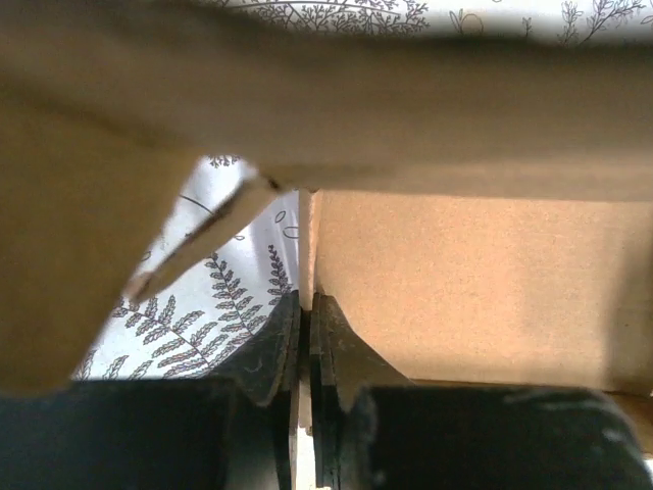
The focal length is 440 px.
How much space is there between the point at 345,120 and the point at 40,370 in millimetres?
128

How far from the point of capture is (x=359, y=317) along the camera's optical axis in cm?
16.1

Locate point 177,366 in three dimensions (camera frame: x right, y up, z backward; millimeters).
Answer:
(-51, -42, -148)

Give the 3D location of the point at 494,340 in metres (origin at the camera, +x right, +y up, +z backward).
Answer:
(0.064, -0.036, -0.167)

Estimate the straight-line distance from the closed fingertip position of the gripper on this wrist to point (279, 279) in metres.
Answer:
0.02

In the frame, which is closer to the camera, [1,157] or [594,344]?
[1,157]

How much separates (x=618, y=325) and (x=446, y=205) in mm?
82

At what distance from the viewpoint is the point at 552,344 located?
0.17m

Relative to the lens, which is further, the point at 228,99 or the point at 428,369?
the point at 428,369

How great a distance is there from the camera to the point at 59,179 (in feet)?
0.43

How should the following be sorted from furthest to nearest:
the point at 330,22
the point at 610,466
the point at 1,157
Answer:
the point at 330,22 > the point at 1,157 > the point at 610,466

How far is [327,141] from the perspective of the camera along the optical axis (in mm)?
151

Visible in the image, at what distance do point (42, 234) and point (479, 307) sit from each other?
14.8cm

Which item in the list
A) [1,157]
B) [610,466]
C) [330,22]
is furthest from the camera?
[330,22]

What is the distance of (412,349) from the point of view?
0.547 ft

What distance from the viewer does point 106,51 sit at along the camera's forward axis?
0.13m

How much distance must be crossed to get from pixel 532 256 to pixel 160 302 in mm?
131

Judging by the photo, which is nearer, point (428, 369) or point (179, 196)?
point (179, 196)

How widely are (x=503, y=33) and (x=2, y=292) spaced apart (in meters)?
0.20

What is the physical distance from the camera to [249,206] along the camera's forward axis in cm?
15.0

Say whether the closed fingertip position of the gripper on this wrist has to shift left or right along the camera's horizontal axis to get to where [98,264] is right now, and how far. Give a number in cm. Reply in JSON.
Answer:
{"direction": "left", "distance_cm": 6.7}

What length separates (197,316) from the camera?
0.487 ft

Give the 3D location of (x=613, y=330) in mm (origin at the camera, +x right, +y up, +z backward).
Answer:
(108, -32, -165)

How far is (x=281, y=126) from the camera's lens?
5.84 inches

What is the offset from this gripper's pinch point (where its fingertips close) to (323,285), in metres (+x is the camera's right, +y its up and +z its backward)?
(0.004, 0.006, -0.006)

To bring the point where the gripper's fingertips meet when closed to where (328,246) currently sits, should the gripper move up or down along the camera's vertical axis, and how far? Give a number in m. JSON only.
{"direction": "up", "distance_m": 0.020}

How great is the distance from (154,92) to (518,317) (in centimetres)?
14.9
